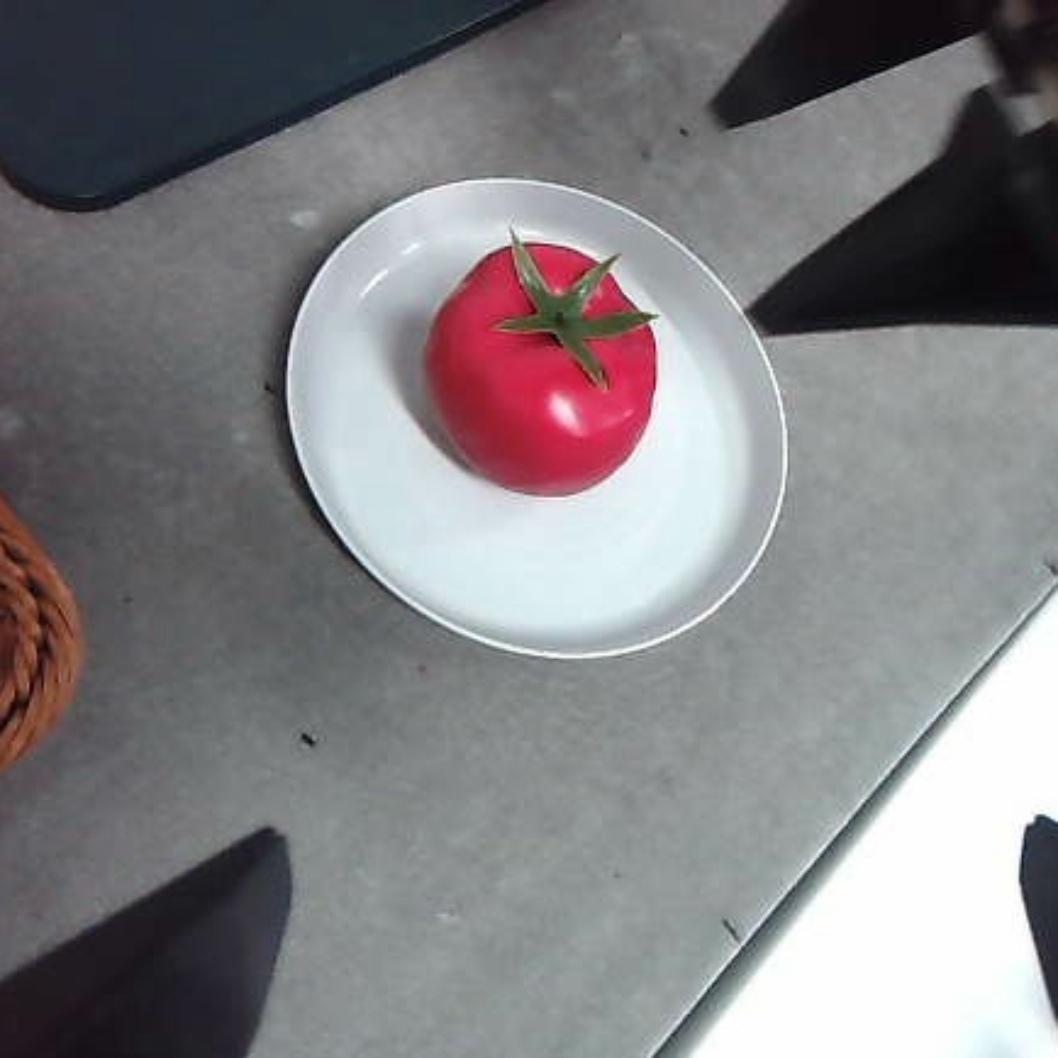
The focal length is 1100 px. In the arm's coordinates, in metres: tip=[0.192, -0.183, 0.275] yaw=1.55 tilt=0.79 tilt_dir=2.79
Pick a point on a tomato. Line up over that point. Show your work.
Tomato: at (542, 366)
Going straight down, the gripper lands at: (410, 970)
Error right in the image ≈ 0.019 m
Error up in the image ≈ 0.181 m
Image right, in the arm's axes = (cos(yaw), sin(yaw)) = (cos(1.55), sin(1.55)) = (0.021, 1.000)
Image up, in the arm's axes = (-sin(yaw), cos(yaw)) = (-1.000, 0.021)
Move = error right × image right + error up × image up = 0.019 × (0.021, 1.000) + 0.181 × (-1.000, 0.021) = (-0.181, 0.023) m
New position = tip + move = (0.192, -0.183) + (-0.181, 0.023) = (0.011, -0.160) m
Distance to move = √((-0.181)² + 0.023²) = 0.182 m
Lined up before the move (within 0.02 m)? 0.182 ≥ 0.02, so no
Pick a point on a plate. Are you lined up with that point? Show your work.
Plate: at (669, 574)
Going straight down, the gripper lands at: (410, 970)
Error right in the image ≈ 0.084 m
Error up in the image ≈ 0.142 m
Image right, in the arm's axes = (cos(yaw), sin(yaw)) = (cos(1.55), sin(1.55)) = (0.021, 1.000)
Image up, in the arm's axes = (-sin(yaw), cos(yaw)) = (-1.000, 0.021)
Move = error right × image right + error up × image up = 0.084 × (0.021, 1.000) + 0.142 × (-1.000, 0.021) = (-0.140, 0.087) m
New position = tip + move = (0.192, -0.183) + (-0.140, 0.087) = (0.052, -0.096) m
Distance to move = √((-0.140)² + 0.087²) = 0.165 m
Lined up (within 0.02 m)? 0.165 ≥ 0.02, so no
